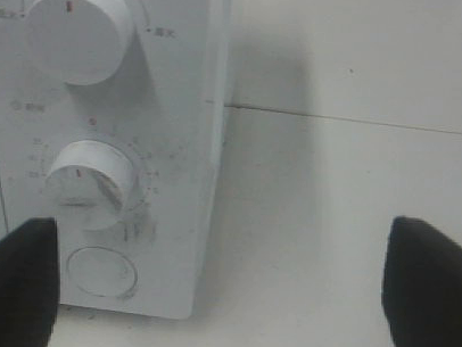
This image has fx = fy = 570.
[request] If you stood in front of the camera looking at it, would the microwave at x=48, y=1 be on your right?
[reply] Yes
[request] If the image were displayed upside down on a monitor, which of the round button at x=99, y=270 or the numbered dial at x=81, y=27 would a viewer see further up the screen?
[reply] The round button
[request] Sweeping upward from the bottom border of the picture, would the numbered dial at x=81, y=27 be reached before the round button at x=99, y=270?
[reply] No
